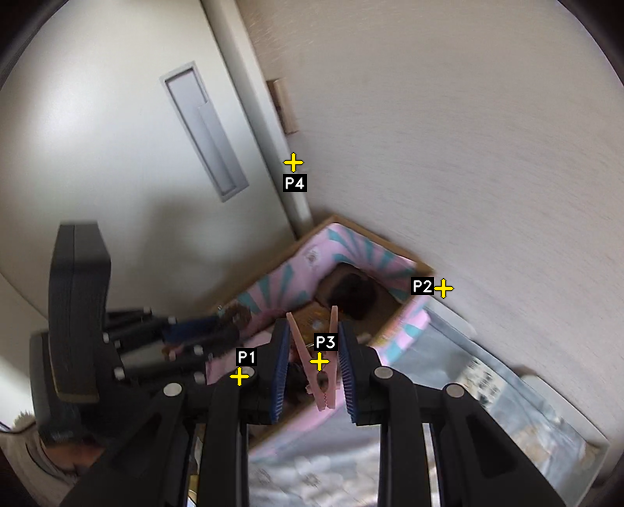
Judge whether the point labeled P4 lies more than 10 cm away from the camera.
yes

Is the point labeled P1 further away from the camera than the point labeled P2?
no

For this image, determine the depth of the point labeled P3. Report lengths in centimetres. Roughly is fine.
10 cm

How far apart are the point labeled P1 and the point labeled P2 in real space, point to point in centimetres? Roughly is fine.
26 cm

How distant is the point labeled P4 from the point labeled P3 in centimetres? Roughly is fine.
27 cm

